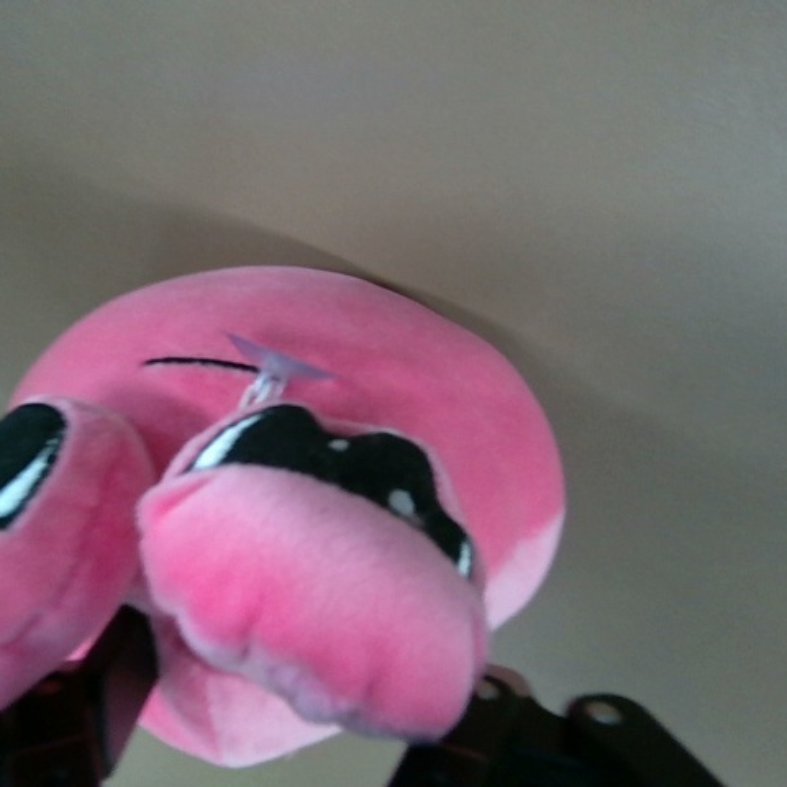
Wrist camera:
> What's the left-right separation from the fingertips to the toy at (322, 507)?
right 0.9 cm
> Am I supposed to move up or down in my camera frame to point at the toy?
up
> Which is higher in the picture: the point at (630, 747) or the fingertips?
the fingertips
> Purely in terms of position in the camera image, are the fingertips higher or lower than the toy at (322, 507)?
lower
